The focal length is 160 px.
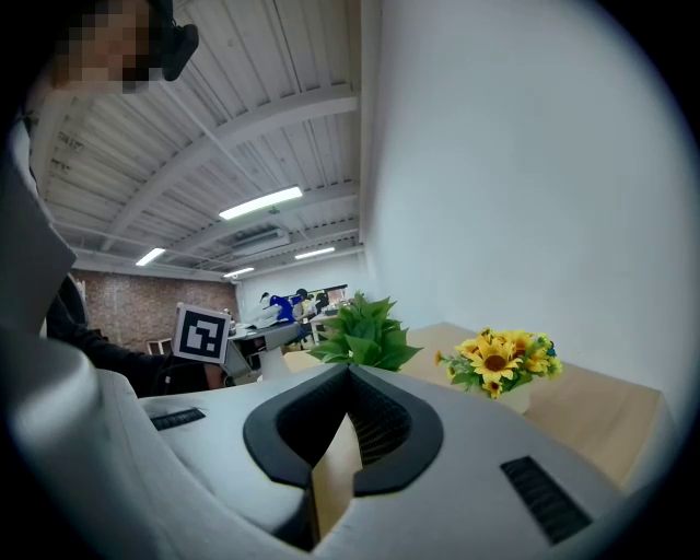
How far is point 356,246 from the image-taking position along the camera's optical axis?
4285 millimetres

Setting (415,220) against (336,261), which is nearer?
(415,220)

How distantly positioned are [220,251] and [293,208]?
277.6cm

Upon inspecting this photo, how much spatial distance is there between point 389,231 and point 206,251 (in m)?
4.59

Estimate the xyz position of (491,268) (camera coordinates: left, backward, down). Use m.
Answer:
(-0.559, -0.542, -0.038)

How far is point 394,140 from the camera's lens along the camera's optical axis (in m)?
1.09

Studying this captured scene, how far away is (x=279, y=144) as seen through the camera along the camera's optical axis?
5.525ft

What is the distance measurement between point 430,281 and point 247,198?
3073mm

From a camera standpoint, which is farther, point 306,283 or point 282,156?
point 306,283

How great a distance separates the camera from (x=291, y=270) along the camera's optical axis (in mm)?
4320

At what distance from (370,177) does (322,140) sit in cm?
83.7

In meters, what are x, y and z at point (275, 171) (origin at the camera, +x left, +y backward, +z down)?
(1.143, -2.102, -1.607)

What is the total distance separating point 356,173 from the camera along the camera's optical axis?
2.57 metres

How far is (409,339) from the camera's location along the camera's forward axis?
793 mm

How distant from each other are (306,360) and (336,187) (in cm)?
286.7

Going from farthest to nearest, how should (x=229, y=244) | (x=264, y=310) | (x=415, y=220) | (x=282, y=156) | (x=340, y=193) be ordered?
(x=229, y=244), (x=340, y=193), (x=282, y=156), (x=415, y=220), (x=264, y=310)

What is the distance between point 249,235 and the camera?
11.667 ft

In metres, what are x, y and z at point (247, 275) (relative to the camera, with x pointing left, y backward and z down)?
(2.916, -4.218, -0.084)

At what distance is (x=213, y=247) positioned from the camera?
348.9 cm

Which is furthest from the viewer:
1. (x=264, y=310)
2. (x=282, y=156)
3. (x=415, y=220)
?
(x=282, y=156)

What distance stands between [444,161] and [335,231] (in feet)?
11.73

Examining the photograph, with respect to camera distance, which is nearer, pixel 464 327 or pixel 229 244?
pixel 464 327

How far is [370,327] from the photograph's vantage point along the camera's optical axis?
330 mm
